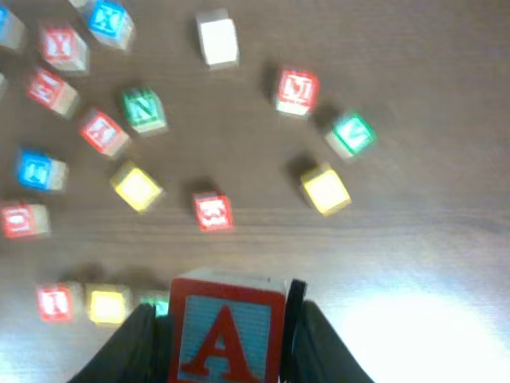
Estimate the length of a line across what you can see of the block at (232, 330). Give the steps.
Physical size ~ 2.5 cm
Opposite edges: (174, 329), (283, 332)
Apparent size = sqrt((283 - 174)**2 + (332 - 329)**2) = 109 px
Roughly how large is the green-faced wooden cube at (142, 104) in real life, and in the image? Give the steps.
Physical size ~ 4.5 cm
Opposite edges: (138, 88), (149, 132)
Apparent size = sqrt((149 - 138)**2 + (132 - 88)**2) = 45 px
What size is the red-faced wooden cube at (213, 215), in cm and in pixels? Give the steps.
Physical size ~ 3.6 cm
Opposite edges: (211, 192), (215, 230)
Apparent size = sqrt((215 - 211)**2 + (230 - 192)**2) = 38 px
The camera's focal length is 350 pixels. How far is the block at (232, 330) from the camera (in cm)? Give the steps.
Depth = focal length * physical size / apparent size = 350 * 2.5 / 109 = 8.0 cm
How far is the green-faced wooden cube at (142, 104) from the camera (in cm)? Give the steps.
Depth = focal length * physical size / apparent size = 350 * 4.5 / 45 = 35.0 cm
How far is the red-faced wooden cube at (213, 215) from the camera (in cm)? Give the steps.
Depth = focal length * physical size / apparent size = 350 * 3.6 / 38 = 33.2 cm
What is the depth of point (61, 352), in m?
0.377
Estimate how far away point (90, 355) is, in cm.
37.6
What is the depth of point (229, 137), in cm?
36.7
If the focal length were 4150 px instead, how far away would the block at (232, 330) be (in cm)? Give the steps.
Depth = focal length * physical size / apparent size = 4150 * 2.5 / 109 = 95.2 cm
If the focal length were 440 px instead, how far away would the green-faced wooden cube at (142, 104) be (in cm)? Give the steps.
Depth = focal length * physical size / apparent size = 440 * 4.5 / 45 = 44.0 cm
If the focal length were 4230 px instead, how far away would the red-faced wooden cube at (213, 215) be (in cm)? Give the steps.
Depth = focal length * physical size / apparent size = 4230 * 3.6 / 38 = 400.7 cm
